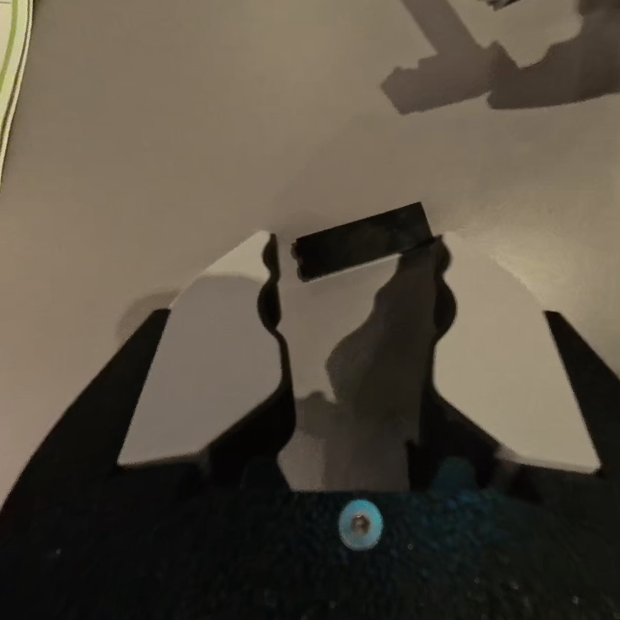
Identify the one closer to the camera: point (255, 293) or point (549, 454).
Answer:
point (549, 454)
For this image, is point (419, 362) less than 200 millimetres away from the camera? (Y/N)
Answer:
Y
Looking at this photo, what's the depth of point (358, 42)?
Answer:
143 millimetres
How far back from the lens is point (353, 23)?
Answer:
143 millimetres
